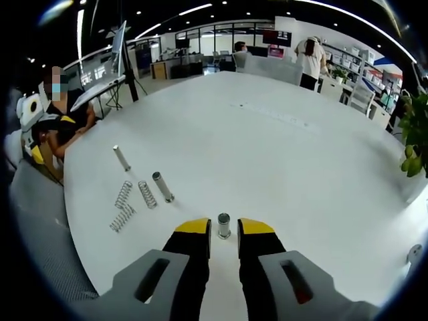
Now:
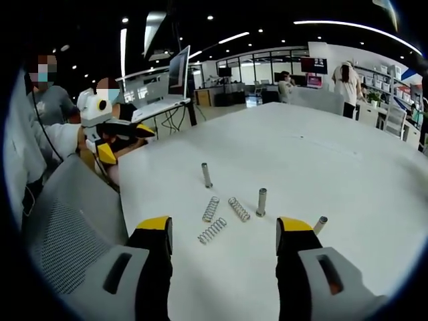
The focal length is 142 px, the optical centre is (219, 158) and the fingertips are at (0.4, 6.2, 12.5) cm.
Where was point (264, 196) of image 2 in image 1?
[160, 181]
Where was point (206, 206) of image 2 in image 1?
[119, 192]
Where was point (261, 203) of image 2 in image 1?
[162, 189]
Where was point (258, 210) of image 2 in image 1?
[164, 195]
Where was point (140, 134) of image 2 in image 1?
[65, 126]
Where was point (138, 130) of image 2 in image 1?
[63, 122]
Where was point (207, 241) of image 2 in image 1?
[119, 228]
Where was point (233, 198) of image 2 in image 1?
[143, 182]
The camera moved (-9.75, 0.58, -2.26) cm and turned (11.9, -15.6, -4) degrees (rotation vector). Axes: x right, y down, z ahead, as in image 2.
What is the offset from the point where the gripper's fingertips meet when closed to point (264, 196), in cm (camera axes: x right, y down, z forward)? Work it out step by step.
Same point in image 1: (160, 181)
Lens distortion: too large to triangulate
Depth by eye ≈ 19.5 cm
Right of the camera ≈ 6.6 cm
Down from the camera ≈ 5.5 cm
Offset = (right, down, depth) - fingertips = (6.6, 5.5, 19.5) - (0.4, 6.2, 12.5) = (6.2, -0.7, 7.0) cm
Is that point where the fingertips would close? no
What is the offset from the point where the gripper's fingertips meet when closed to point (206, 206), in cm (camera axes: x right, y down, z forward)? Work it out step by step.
Same point in image 1: (119, 192)
Lens distortion: too large to triangulate
Depth by eye ≈ 25.5 cm
Right of the camera ≈ -2.3 cm
Down from the camera ≈ 9.1 cm
Offset = (right, down, depth) - fingertips = (-2.3, 9.1, 25.5) - (0.4, 6.2, 12.5) = (-2.7, 2.9, 13.0) cm
Is that point where the fingertips would close? no
